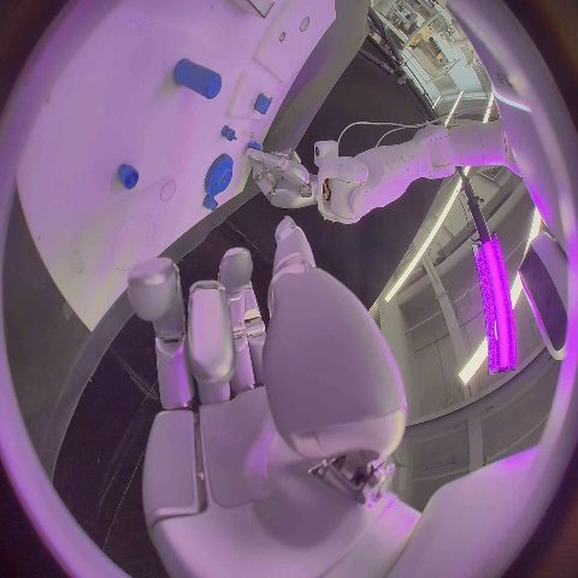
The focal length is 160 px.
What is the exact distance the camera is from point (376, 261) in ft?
3.706

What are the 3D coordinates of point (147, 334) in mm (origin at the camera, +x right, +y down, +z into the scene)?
(-558, 150, 514)

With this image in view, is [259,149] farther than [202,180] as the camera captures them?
Yes

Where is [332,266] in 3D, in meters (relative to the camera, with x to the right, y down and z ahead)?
(0.356, -0.127, 1.149)

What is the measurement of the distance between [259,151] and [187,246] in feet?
0.660

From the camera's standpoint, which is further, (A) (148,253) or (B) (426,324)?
(B) (426,324)

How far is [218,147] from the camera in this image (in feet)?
0.618

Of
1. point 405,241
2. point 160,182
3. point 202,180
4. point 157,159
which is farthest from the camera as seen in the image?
point 405,241

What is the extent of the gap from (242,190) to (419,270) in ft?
9.467

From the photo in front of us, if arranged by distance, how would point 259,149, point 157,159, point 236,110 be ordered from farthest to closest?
point 259,149
point 236,110
point 157,159

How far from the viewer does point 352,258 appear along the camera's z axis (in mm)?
1123

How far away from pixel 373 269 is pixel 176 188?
1.298 meters

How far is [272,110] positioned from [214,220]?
0.228 m

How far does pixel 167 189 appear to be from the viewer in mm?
147

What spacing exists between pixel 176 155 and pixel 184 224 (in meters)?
0.119

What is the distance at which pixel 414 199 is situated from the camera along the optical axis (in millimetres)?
931

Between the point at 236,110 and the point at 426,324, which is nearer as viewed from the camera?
the point at 236,110

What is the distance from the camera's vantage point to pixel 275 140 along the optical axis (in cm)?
36.3

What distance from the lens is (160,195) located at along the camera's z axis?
0.463 feet

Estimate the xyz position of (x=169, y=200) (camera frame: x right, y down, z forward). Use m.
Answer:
(-0.142, -0.087, 0.160)

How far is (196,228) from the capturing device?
279mm

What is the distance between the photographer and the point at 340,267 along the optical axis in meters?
1.154

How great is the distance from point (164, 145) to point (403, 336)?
2854mm
